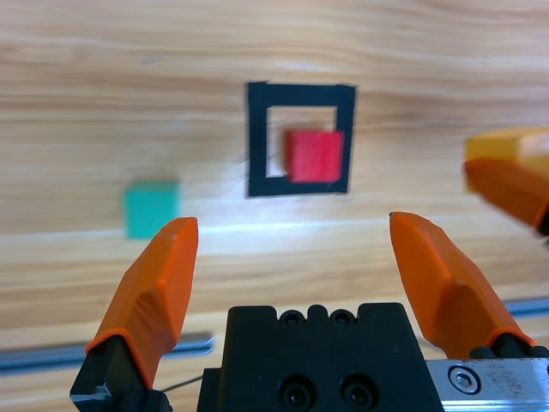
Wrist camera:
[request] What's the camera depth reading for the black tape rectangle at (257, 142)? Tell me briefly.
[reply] That's 30.5 centimeters.
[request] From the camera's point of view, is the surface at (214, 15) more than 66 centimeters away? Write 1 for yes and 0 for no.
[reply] 0
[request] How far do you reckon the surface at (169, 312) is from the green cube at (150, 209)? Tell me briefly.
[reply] Just about 17.8 centimeters.
